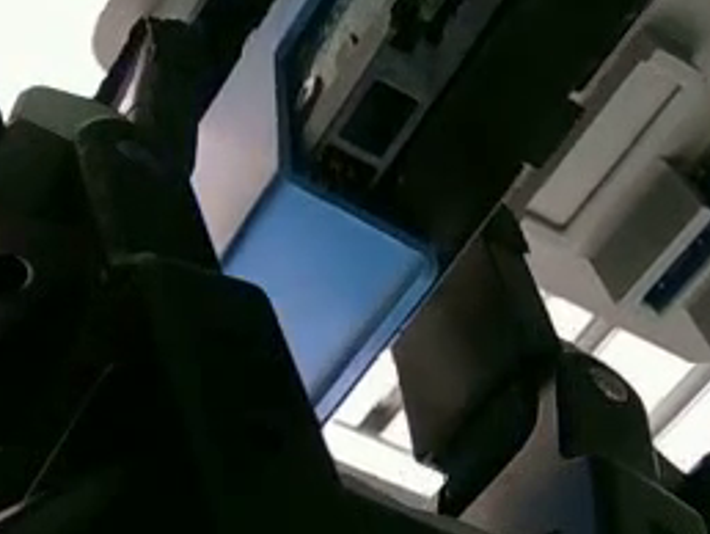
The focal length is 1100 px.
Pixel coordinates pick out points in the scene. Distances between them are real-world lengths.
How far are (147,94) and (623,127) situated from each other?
17.9 cm

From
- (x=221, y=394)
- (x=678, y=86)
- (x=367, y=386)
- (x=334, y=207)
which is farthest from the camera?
(x=367, y=386)

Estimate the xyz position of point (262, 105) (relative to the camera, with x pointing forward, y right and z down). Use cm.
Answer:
(13.1, -1.1, -1.9)

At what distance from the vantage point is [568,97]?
120 millimetres

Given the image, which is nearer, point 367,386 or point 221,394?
point 221,394

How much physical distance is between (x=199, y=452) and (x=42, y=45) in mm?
218

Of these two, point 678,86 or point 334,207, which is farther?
point 678,86

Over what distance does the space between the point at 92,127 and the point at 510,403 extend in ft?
0.18

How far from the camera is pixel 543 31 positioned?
0.12 metres

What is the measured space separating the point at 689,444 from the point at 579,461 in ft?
0.92

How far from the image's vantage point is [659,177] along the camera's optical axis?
299 millimetres

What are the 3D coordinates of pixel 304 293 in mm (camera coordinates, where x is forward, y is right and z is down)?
(124, -6, 3)

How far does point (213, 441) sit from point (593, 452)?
0.156 feet

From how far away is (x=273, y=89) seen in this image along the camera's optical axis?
0.13 metres

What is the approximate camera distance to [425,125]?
0.397 feet

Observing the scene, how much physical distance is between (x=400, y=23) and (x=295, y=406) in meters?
0.05

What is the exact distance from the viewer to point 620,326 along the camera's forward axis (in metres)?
0.33

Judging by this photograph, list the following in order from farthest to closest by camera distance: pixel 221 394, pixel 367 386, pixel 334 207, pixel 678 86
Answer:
pixel 367 386 → pixel 678 86 → pixel 334 207 → pixel 221 394

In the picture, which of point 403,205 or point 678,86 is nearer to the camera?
point 403,205

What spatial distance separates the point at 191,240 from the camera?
4.01 inches

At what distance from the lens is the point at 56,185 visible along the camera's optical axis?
105 millimetres

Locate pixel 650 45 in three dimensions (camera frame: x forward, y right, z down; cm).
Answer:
(27.3, 7.2, -5.4)

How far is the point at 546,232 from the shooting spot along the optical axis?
29.5 cm
